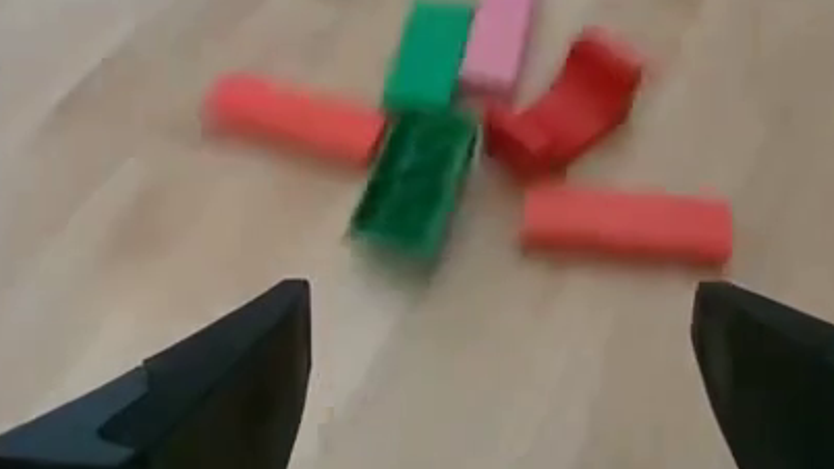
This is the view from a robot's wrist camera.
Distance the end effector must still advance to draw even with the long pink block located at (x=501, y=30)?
21 centimeters
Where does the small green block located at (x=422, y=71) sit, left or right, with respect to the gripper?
Left
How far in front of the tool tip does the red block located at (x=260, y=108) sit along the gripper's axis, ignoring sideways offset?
18 centimeters
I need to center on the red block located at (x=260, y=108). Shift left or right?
Left
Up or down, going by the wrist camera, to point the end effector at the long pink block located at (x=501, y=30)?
Up
